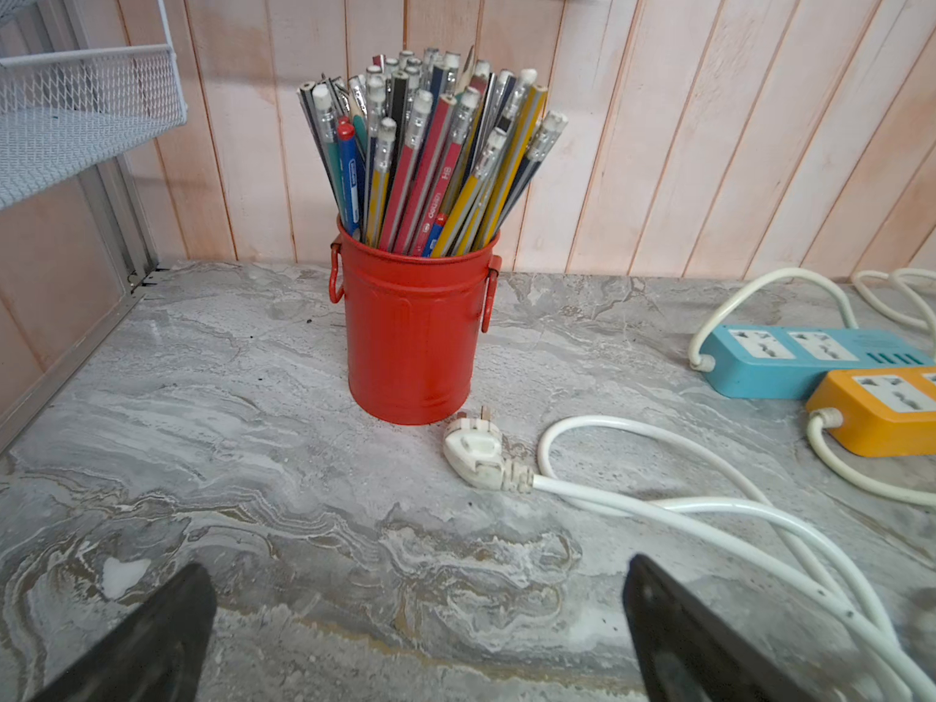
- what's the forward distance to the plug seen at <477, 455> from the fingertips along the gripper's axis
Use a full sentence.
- Projected onto the approach axis, the distance from the fingertips to the plug seen at <477, 455> comes to 0.120 metres.
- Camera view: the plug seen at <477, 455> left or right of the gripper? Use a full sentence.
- To grasp the plug seen at <477, 455>, the jaws have to slide right.
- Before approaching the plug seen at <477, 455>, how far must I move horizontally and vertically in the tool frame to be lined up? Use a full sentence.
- To center the plug seen at <477, 455> on the tool axis, the gripper moves 0.033 metres right and 0.071 metres down.
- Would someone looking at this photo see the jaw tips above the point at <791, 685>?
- Yes.
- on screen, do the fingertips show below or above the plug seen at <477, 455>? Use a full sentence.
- In the photo, the fingertips are below the plug seen at <477, 455>.
